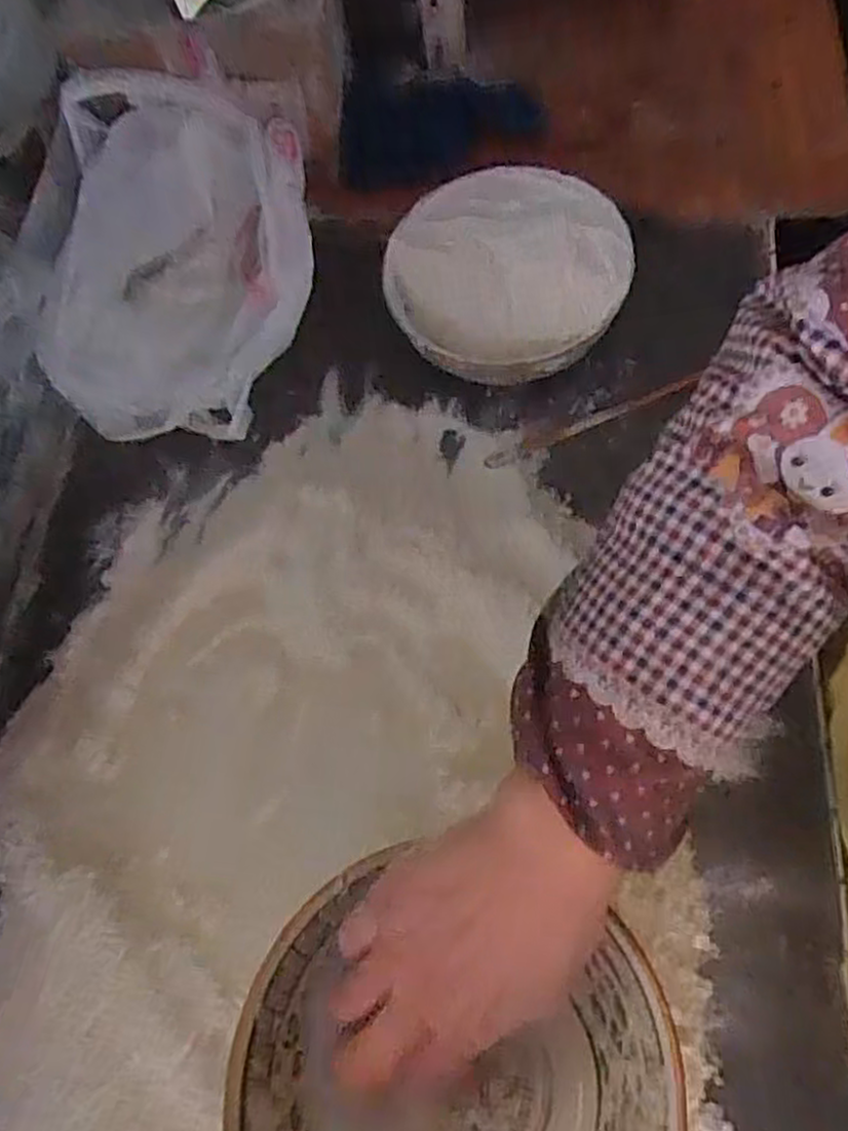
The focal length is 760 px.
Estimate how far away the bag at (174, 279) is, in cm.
60.1
